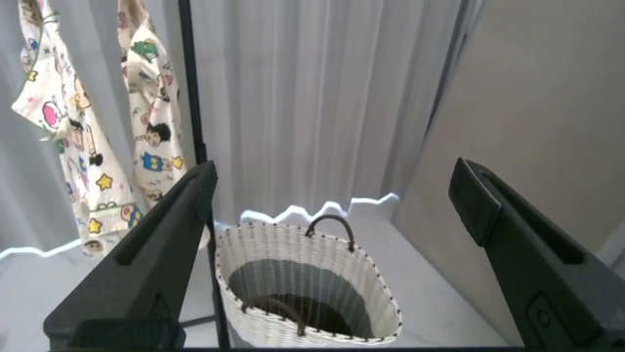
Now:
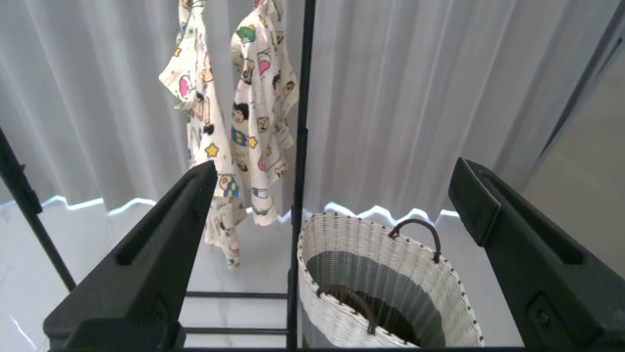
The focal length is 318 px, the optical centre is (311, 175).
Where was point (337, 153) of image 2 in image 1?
[244, 160]
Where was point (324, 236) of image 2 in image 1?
[242, 247]
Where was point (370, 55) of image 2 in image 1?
[261, 60]
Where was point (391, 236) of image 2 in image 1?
[307, 235]
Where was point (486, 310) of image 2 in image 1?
[402, 282]
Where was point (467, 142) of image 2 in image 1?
[363, 132]
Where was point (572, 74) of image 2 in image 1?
[437, 65]
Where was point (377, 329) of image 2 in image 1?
[306, 329]
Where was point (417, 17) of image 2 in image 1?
[300, 20]
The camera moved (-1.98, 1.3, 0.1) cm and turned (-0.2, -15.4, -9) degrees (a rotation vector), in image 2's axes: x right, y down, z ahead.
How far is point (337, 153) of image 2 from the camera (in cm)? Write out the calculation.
In image 1: (244, 160)
Lens distortion: small
Without the rotation = (244, 160) rotated by (0.2, 15.4, 9) degrees = (333, 156)
Shift in x = 333 - 337 = -4 px, too small to triangulate
Depth ~ 147.2 cm
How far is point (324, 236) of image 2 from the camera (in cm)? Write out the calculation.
In image 1: (242, 247)
Lens distortion: small
Without the rotation = (242, 247) rotated by (0.2, 15.4, 9) degrees = (318, 239)
Shift in x = 318 - 324 = -6 px, too small to triangulate
Depth ~ 101.1 cm
